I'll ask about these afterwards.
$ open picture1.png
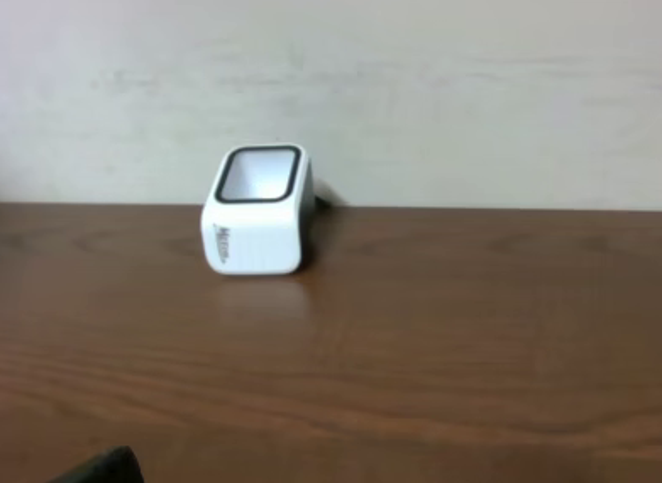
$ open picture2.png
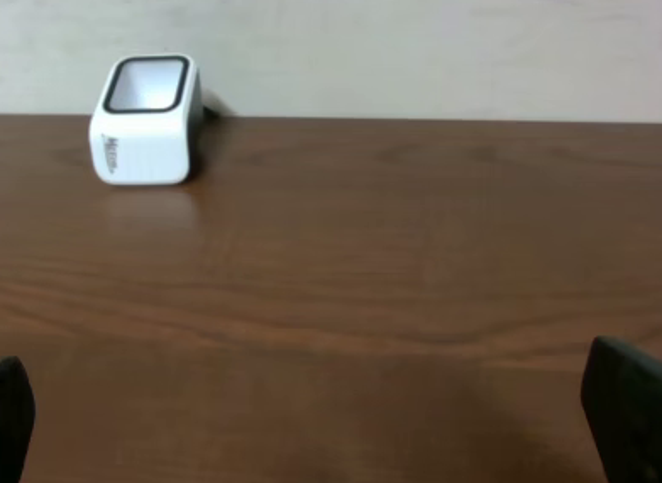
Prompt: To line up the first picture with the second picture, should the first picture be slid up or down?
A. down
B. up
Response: B. up

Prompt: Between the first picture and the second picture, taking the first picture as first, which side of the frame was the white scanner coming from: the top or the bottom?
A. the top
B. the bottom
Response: B. the bottom

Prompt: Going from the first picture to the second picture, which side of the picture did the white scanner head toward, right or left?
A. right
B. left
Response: B. left

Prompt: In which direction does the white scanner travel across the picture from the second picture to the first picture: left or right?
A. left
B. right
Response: B. right

